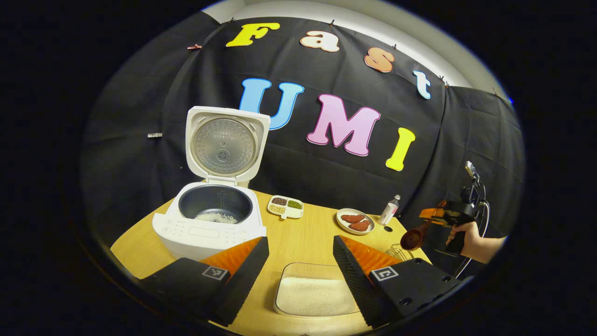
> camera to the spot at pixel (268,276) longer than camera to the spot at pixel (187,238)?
yes
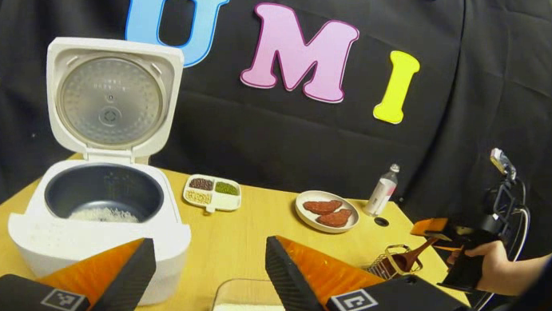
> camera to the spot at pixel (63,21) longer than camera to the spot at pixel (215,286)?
yes
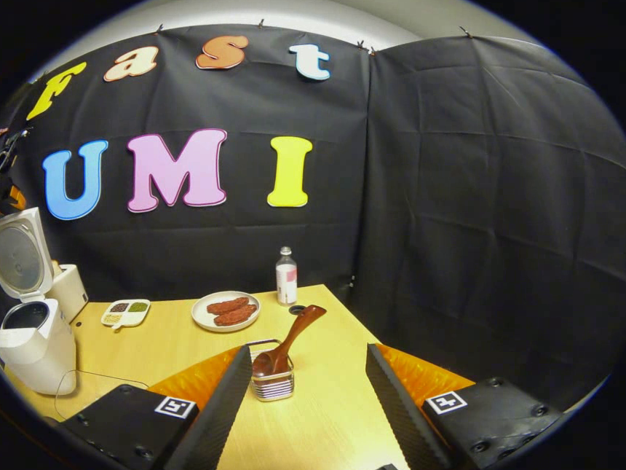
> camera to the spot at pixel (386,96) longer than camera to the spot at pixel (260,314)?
yes
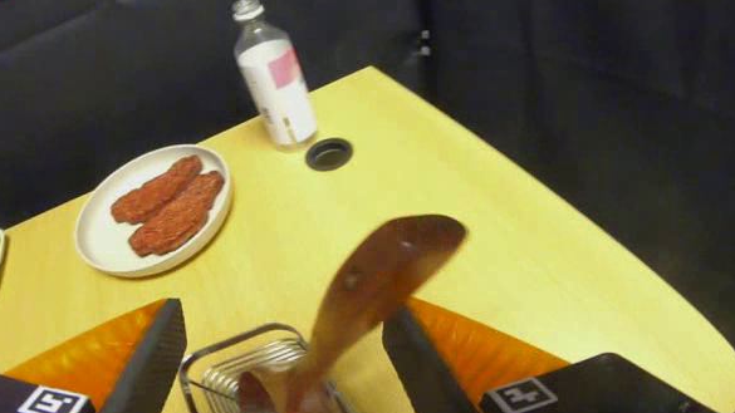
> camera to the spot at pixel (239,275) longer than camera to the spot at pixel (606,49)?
no
